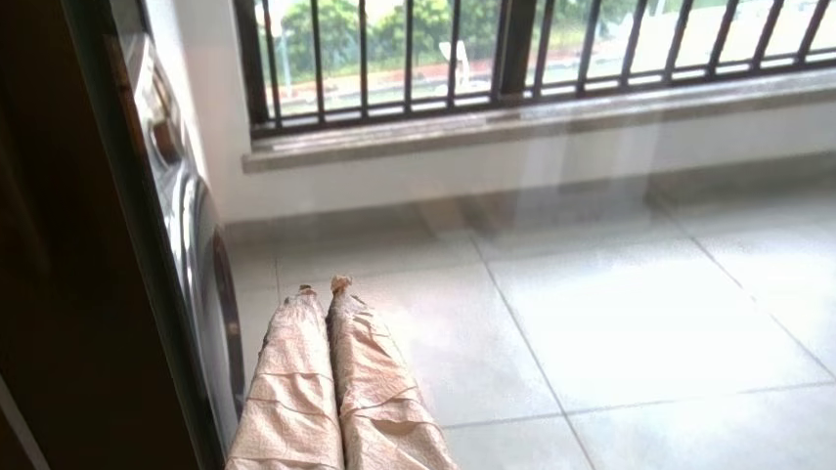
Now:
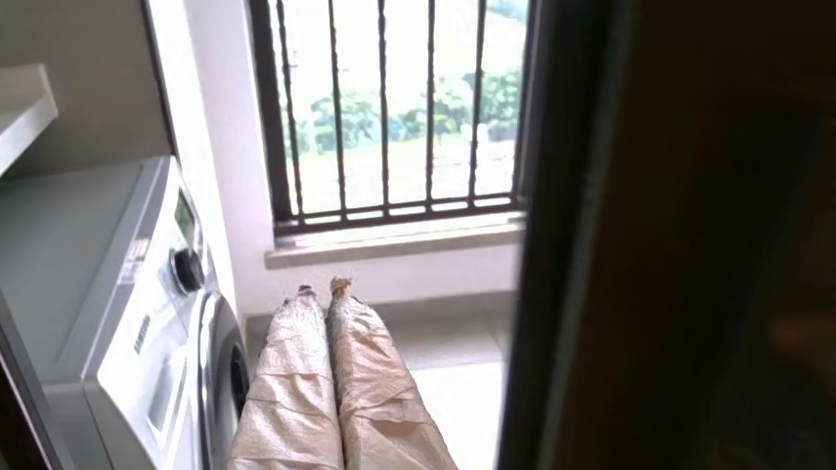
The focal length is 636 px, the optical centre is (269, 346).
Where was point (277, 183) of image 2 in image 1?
[253, 86]
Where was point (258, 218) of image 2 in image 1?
[234, 121]
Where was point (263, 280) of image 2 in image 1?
[241, 186]
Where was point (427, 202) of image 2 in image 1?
[406, 103]
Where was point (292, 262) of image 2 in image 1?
[270, 165]
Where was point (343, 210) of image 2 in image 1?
[321, 112]
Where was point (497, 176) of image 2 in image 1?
[477, 74]
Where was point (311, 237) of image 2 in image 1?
[288, 140]
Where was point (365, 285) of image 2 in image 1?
[343, 190]
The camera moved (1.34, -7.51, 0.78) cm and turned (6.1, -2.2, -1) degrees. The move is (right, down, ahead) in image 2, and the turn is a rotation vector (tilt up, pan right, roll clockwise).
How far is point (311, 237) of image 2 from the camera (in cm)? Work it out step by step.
Match in image 1: (288, 140)
Lens distortion: small
With the camera's turn undone = (288, 140) rotated by (-6.1, 2.2, 1) degrees = (315, 213)
Disparity in y = 213 − 237 = -24 px
Pixels from centre = 213 − 346 = -133 px
Depth = (focal length × move down − pixels from centre × move ahead) / disparity = (636 × (-7.51) − (-133) × 0.78) / (-24) = (-4776.36 − (-103.74)) / (-24) = -4672.62 / (-24) = 194.7 cm
